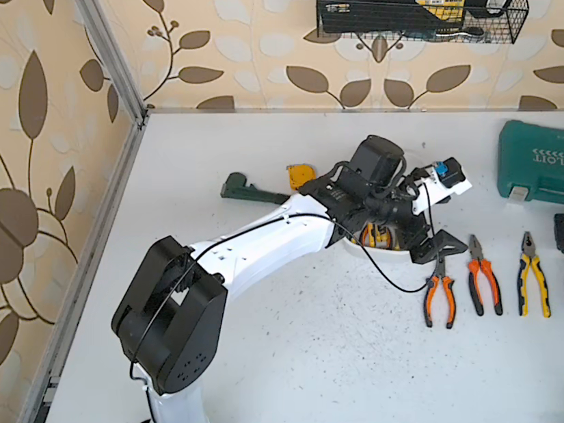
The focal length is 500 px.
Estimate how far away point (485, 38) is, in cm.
91.4
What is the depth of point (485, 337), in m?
0.888
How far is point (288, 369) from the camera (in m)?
0.854
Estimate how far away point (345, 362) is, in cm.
85.7
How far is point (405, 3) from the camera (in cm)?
83.5
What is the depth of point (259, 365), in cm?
85.7
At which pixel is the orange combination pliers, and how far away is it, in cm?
(477, 262), 96.1 cm
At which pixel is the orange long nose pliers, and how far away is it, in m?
(433, 280), 0.935 m
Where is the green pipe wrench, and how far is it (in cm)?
(235, 185), 107.0 cm
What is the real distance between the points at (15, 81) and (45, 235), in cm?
27.7
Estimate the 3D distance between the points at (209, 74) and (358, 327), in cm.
66.9
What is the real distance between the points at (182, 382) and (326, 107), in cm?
85.5
